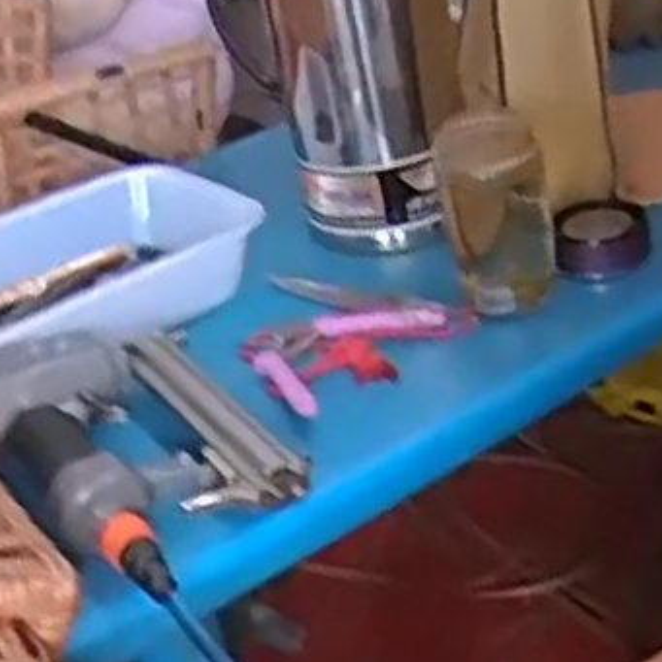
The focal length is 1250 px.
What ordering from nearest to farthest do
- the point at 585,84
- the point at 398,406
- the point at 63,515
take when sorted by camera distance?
the point at 63,515, the point at 398,406, the point at 585,84

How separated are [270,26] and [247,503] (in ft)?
1.721

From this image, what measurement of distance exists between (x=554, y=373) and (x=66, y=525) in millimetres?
364

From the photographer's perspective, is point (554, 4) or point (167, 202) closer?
point (554, 4)

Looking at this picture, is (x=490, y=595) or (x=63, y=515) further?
(x=490, y=595)

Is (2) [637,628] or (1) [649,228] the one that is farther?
(2) [637,628]

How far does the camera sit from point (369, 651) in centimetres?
135.7

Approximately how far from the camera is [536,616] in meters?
1.411

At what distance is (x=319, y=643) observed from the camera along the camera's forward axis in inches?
53.44

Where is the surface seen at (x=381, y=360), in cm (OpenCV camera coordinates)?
(3.7, 2.1, 91.5)

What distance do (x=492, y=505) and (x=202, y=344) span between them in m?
0.750

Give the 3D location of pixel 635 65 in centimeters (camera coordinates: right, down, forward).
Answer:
(40.5, -35.2, 161.8)

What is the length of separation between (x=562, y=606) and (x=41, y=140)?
0.761 meters

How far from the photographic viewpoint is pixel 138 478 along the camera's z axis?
0.773m

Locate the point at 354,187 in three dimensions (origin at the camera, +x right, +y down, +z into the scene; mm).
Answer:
(20, -124, 1077)

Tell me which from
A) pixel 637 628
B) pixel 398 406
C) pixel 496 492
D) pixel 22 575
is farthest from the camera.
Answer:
pixel 496 492

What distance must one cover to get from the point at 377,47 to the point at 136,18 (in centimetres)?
110.9

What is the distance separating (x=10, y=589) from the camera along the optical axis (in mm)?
606

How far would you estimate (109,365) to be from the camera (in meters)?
0.904

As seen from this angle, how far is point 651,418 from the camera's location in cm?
174.0

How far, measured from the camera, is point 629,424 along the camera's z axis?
1.725 metres

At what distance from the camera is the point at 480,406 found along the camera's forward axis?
2.904ft

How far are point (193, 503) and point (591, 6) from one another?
1.966 ft
